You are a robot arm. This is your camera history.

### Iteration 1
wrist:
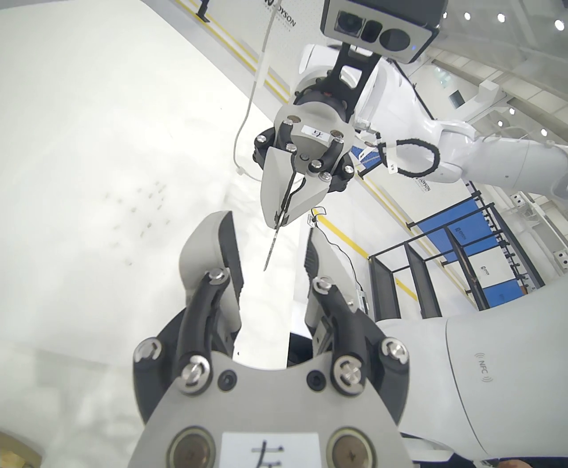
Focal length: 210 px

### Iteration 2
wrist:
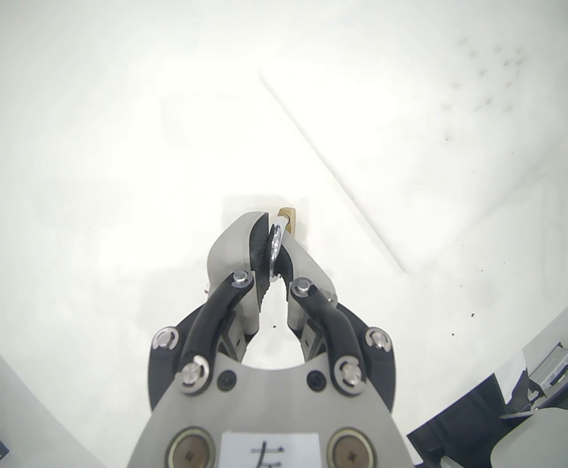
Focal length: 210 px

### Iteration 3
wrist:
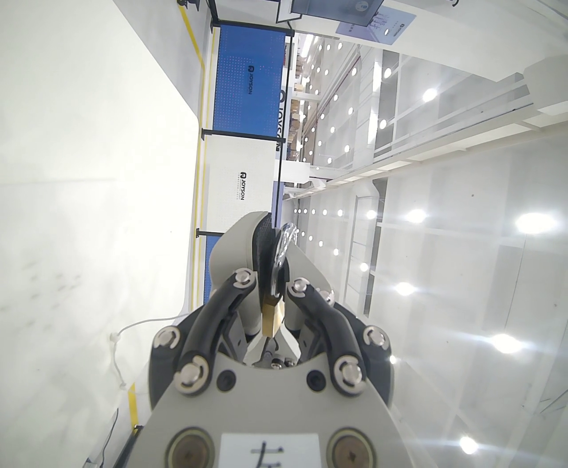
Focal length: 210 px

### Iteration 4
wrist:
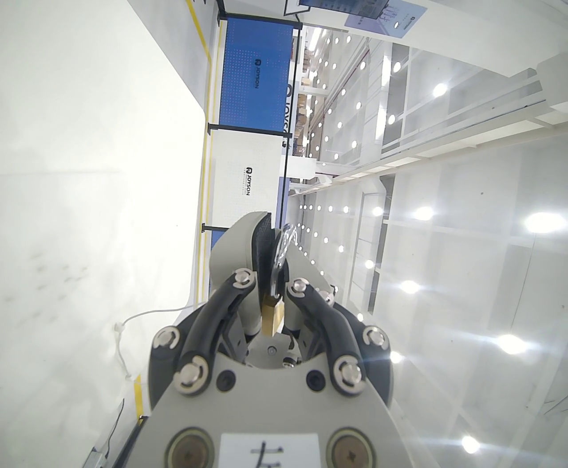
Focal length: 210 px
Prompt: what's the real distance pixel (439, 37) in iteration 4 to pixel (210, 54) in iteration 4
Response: I get 2.943 m.

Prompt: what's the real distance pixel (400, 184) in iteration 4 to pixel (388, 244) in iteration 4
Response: ~1.680 m

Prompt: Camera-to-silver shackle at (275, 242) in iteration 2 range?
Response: It's about 0.119 m away.

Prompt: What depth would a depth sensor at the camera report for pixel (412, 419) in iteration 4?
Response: The camera is 5.298 m from pixel (412, 419) in iteration 4.

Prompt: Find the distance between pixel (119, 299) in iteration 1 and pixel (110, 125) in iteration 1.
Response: Approximately 0.230 m.

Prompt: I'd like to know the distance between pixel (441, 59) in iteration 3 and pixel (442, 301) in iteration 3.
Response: They're about 4.675 m apart.

